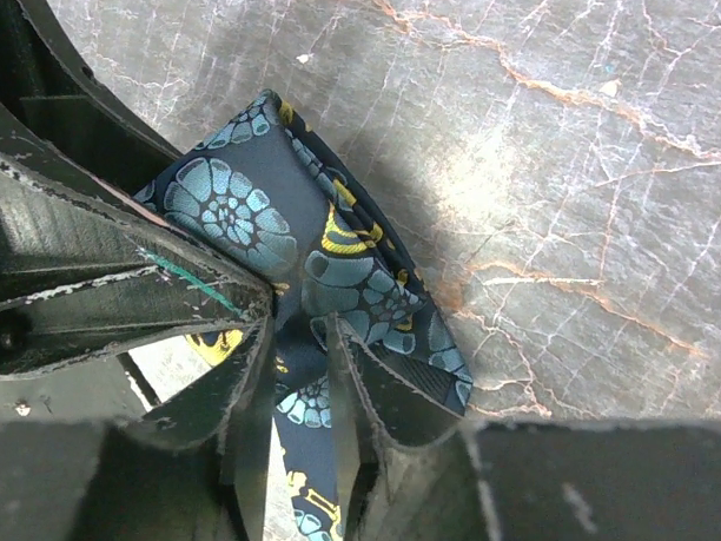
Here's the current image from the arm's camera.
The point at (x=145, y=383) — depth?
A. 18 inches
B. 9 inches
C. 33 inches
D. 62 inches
B.
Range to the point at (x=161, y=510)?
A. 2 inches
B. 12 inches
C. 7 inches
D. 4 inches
A.
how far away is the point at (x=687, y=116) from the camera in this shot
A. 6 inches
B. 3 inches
A.
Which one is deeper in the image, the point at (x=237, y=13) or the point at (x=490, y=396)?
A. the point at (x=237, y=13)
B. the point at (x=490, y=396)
A.
